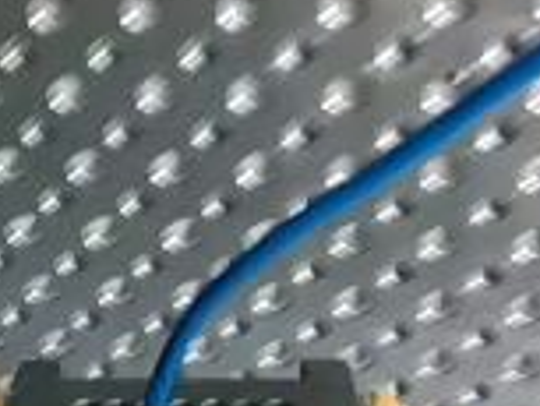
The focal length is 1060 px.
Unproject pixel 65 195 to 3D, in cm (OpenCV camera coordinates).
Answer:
(-4.9, -0.2, 25.2)

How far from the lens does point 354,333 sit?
269 millimetres

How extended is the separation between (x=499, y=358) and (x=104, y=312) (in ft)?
0.330

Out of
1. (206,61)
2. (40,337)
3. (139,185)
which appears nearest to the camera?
(206,61)

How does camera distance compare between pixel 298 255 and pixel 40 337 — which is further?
pixel 40 337

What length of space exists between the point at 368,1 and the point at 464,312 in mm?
85

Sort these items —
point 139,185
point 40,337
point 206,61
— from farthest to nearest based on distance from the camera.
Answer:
point 40,337 > point 139,185 > point 206,61

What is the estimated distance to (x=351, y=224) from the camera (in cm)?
24.8

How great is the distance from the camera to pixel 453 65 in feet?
0.721

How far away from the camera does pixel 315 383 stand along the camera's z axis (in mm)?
124

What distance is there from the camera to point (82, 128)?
239mm

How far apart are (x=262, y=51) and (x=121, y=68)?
0.101 feet

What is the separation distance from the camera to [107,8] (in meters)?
0.219

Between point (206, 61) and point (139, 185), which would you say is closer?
point (206, 61)

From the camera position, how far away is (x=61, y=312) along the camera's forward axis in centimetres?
27.7

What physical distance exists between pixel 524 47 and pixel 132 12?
0.256ft

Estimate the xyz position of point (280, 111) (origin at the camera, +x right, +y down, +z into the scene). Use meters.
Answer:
(0.002, -0.020, 0.231)

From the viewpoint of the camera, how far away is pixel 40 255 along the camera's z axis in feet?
0.870

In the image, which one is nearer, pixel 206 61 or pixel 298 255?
pixel 206 61

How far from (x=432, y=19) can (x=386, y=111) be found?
0.074 feet

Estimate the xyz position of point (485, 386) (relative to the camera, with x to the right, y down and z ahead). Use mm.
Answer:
(55, 47, 277)

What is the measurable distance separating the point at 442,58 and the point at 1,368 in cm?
15.3

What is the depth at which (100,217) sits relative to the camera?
0.835 feet
